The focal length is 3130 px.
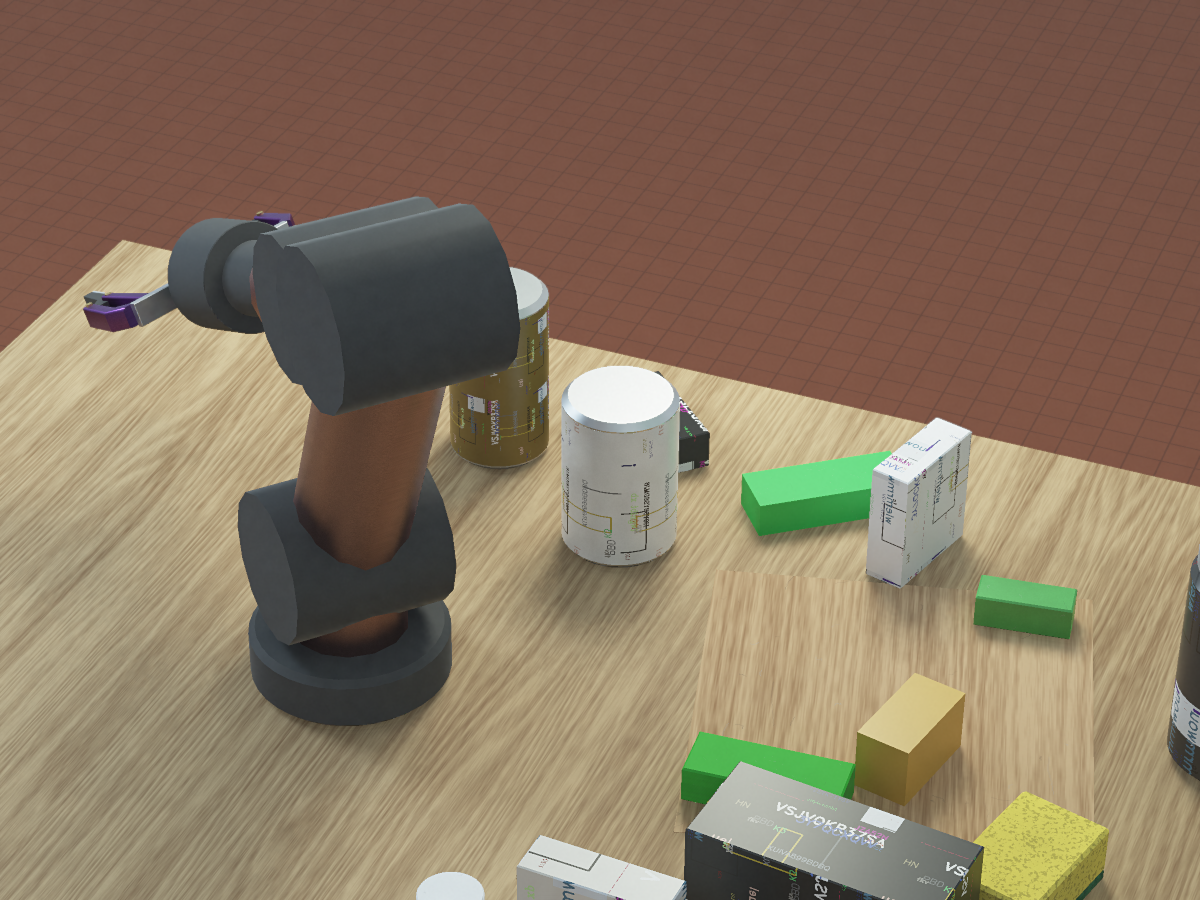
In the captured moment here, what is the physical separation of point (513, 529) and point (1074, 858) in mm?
477

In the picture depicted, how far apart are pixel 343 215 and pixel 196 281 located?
14.2 cm

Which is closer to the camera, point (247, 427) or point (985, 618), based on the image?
point (985, 618)

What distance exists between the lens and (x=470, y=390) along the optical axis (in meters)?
2.046

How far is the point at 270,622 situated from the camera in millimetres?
1855

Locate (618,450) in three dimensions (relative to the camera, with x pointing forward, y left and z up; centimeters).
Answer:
(193.3, -1.1, 0.0)

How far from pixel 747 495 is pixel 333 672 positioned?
0.331 meters

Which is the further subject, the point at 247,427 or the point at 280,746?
the point at 247,427

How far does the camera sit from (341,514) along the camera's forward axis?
1.765 metres

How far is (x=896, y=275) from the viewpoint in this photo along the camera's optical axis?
349.8 centimetres

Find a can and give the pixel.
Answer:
(619,466)

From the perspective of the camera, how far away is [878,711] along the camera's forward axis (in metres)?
1.807

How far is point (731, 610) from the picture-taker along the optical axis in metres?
1.952

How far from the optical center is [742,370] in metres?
3.333

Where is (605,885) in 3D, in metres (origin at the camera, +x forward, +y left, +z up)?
(1.633, -0.003, -0.227)

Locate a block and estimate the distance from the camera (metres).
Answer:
[909,739], 1.786 metres

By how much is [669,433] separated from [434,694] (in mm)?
223

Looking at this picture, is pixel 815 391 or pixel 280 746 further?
pixel 815 391

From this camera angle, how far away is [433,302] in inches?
64.00
